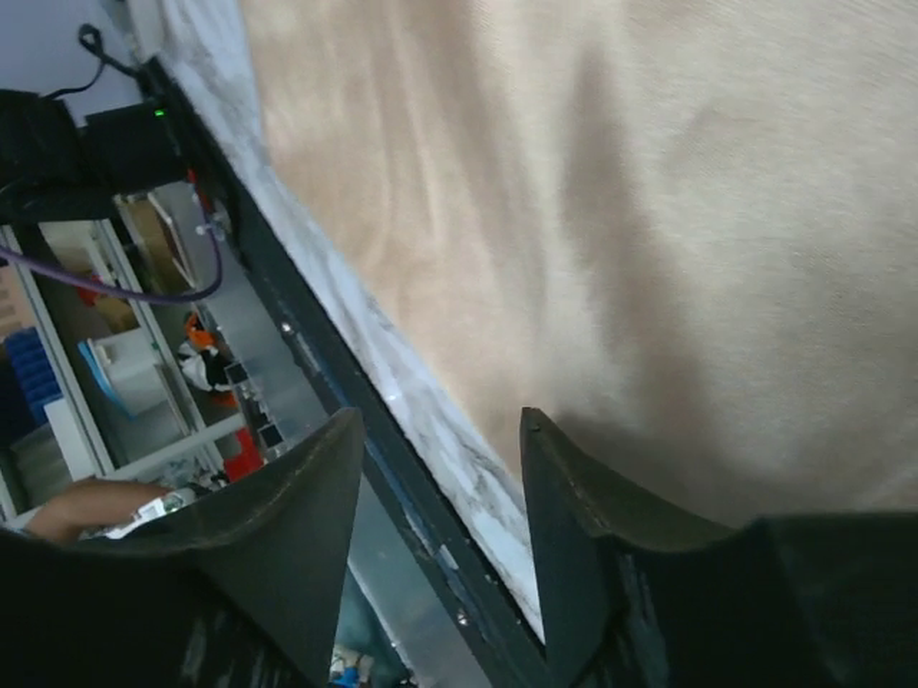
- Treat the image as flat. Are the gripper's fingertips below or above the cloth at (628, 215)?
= below
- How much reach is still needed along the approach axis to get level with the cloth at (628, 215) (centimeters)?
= 0.9
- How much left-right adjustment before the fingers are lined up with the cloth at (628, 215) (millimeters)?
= 38 to the right
